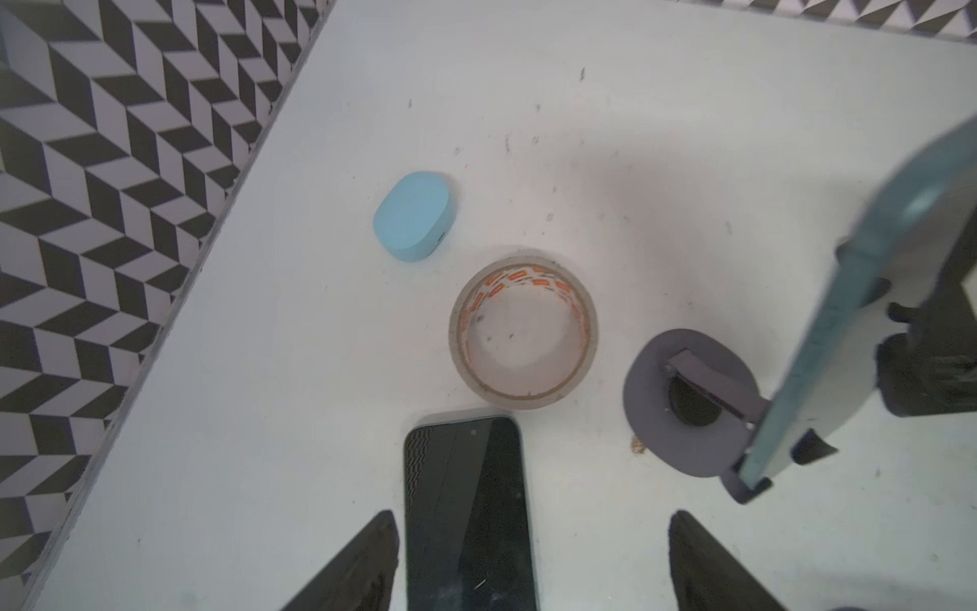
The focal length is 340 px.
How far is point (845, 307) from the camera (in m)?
0.080
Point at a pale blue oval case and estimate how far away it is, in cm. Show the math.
Position in the image: (415, 213)
Endpoints: (388, 250), (444, 180)
Size in the image = √((444 − 388)² + (250 − 180)²) = 90 px
True size ≈ 6.2 cm
Distance = focal length × true size / size in the image = 340 × 6.2 / 90 = 23.4 cm
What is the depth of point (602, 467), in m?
0.210
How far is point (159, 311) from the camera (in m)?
0.287
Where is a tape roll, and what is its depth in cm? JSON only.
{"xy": [524, 316], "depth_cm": 23.5}
